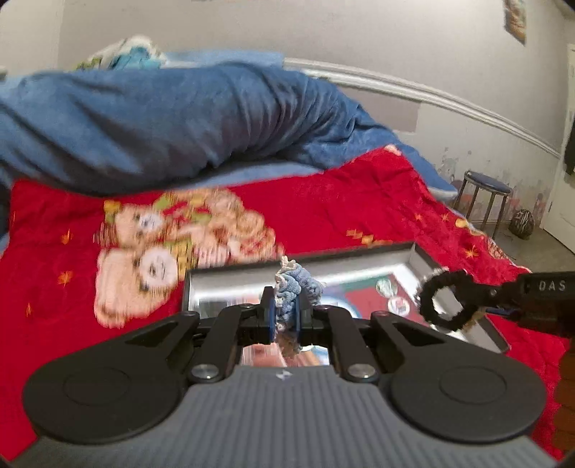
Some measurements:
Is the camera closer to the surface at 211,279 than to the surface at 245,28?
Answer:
yes
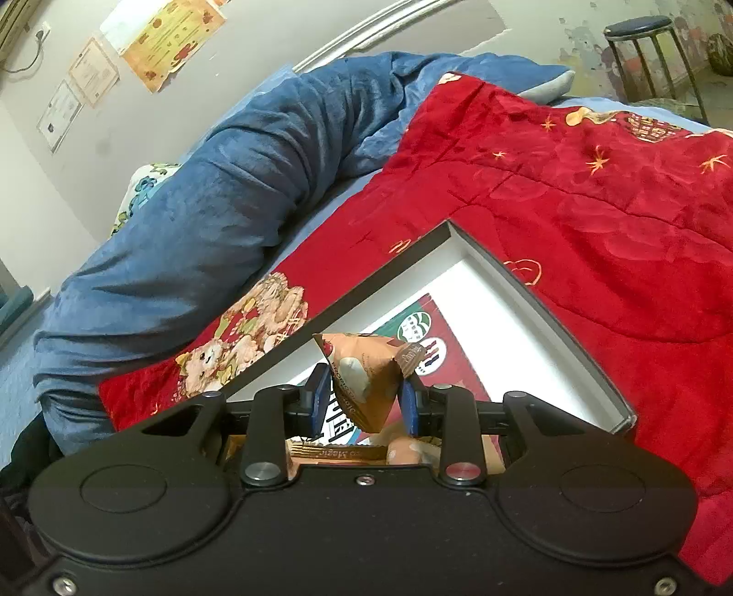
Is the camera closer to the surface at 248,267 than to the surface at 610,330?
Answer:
no
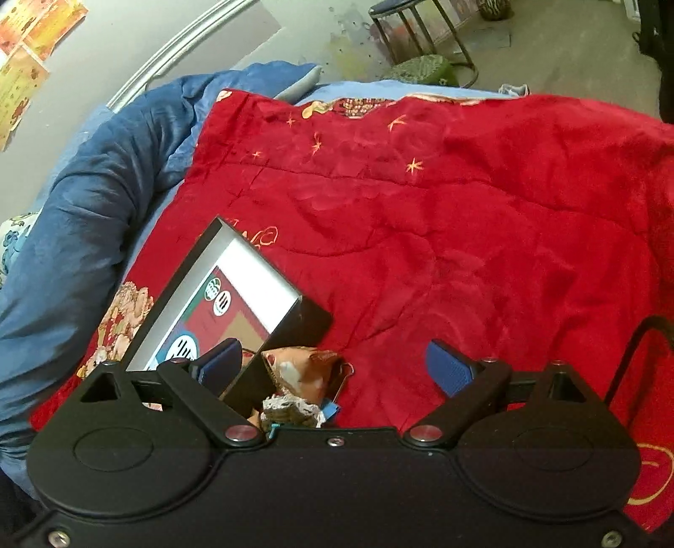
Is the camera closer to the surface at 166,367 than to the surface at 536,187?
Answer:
yes
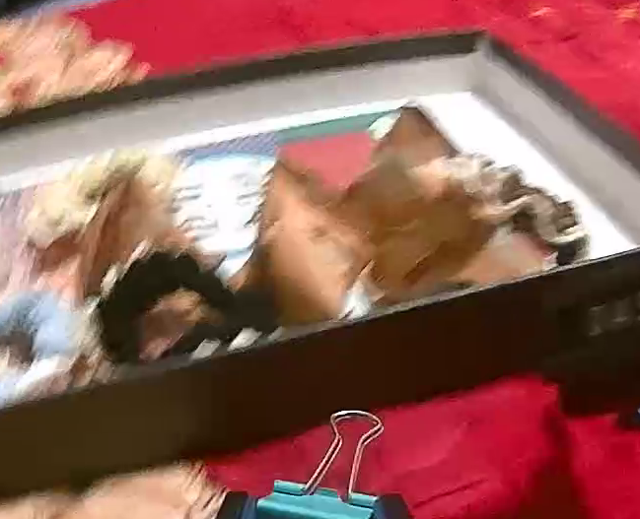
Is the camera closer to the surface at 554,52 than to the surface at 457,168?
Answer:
no
